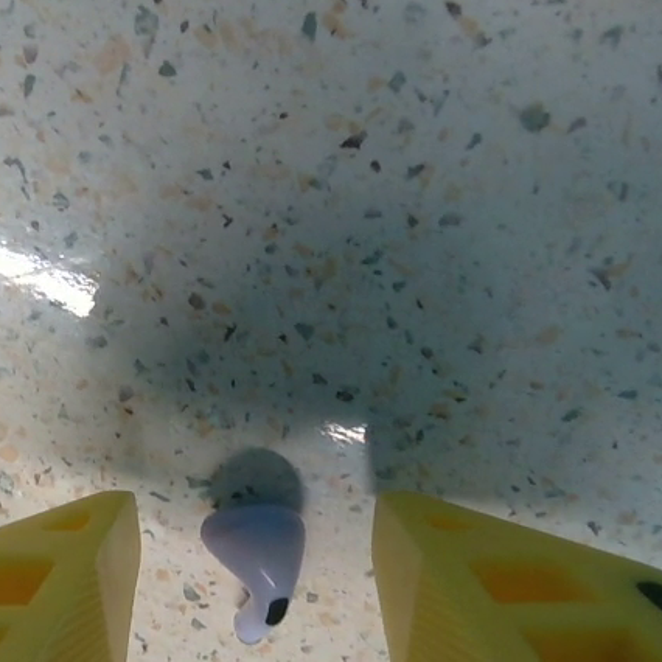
How far sideways, vertically and forward or back is the lilac earbud from the tool tip? [inches] -> left by 0.0 inches, then down by 0.3 inches, then forward by 0.1 inches
